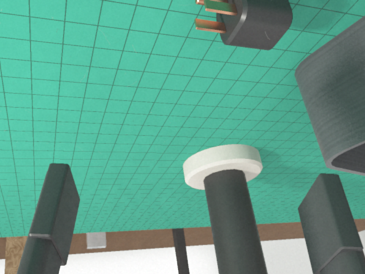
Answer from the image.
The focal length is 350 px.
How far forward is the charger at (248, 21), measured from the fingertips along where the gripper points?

The charger at (248, 21): 89 mm.

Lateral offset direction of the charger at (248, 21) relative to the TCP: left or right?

Right, as far as I can tell.

